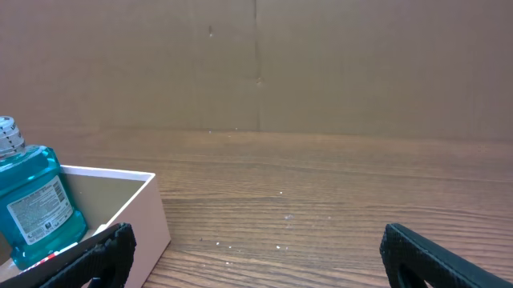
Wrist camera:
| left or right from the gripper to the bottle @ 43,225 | left |
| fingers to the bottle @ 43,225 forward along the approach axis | 0.152 meters |
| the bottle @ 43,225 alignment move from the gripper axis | left: 0.239 meters / down: 0.134 meters |
